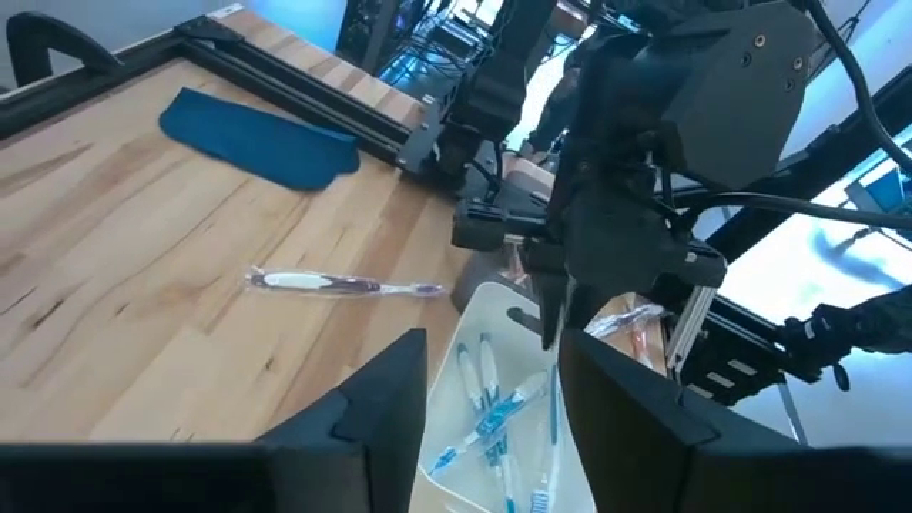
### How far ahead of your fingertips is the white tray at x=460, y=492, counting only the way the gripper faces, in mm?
187 millimetres

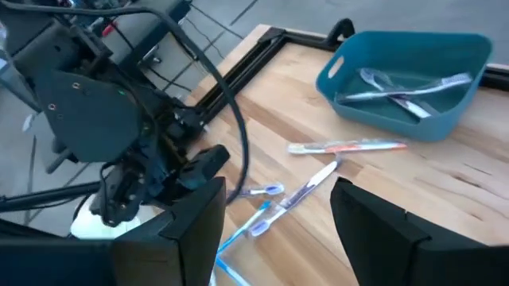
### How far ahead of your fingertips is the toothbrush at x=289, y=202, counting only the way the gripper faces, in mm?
260 millimetres

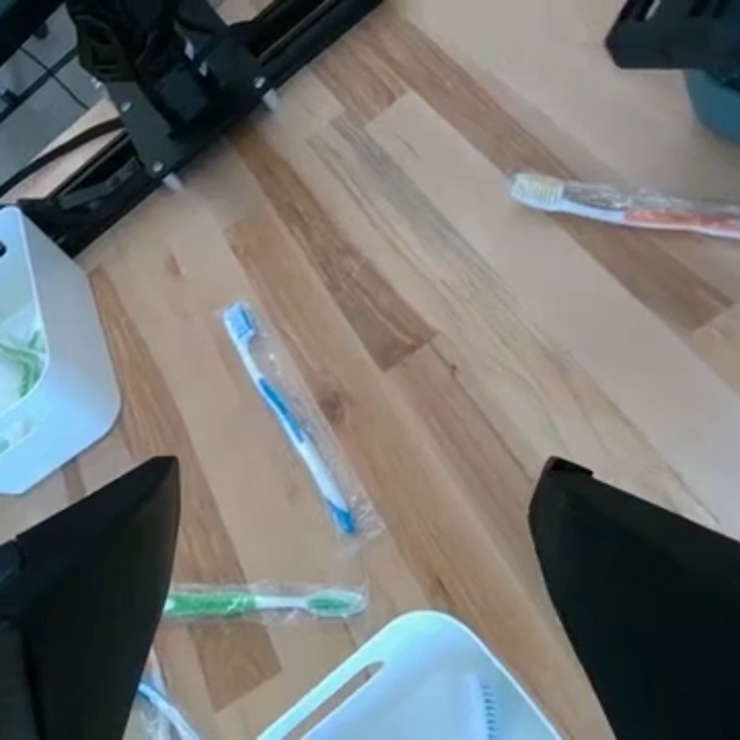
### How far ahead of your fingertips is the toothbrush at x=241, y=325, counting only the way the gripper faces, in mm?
352 millimetres

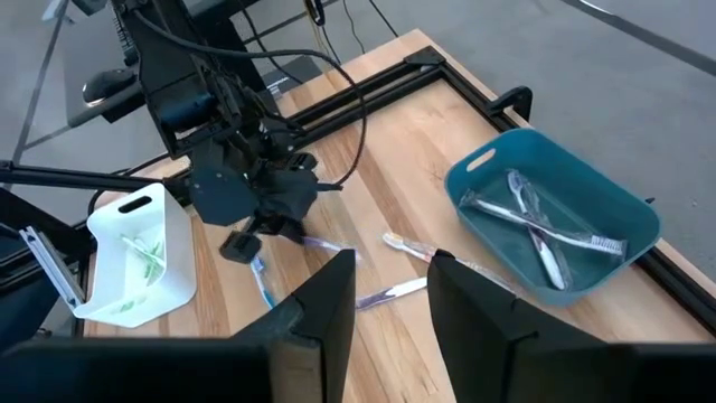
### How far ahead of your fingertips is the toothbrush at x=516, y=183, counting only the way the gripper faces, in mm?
380 millimetres

